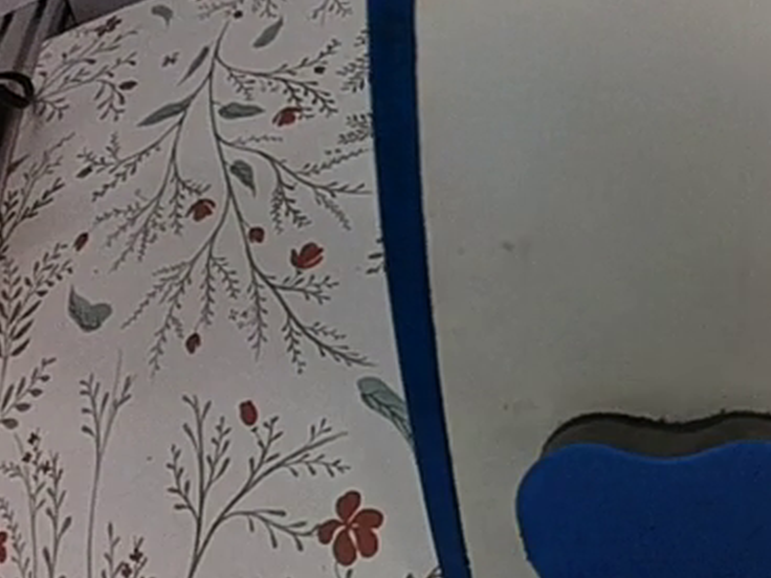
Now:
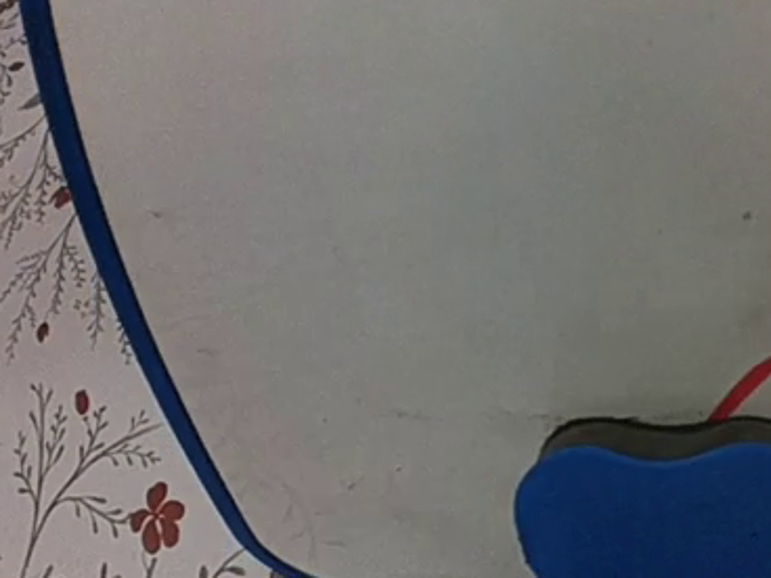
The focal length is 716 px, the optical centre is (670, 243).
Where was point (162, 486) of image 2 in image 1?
[354, 495]
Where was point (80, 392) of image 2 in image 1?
[245, 403]
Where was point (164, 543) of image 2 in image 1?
[360, 553]
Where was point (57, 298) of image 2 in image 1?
[208, 308]
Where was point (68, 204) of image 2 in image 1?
[213, 217]
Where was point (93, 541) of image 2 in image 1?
[272, 556]
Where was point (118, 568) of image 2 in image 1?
out of view
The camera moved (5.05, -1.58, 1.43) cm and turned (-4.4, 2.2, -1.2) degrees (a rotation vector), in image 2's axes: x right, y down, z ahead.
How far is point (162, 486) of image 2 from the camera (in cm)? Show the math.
In image 1: (354, 495)
Lens distortion: too large to triangulate
Depth ≈ 15.9 cm
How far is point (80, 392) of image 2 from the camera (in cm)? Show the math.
In image 1: (245, 403)
Lens distortion: too large to triangulate
Depth ≈ 16.8 cm
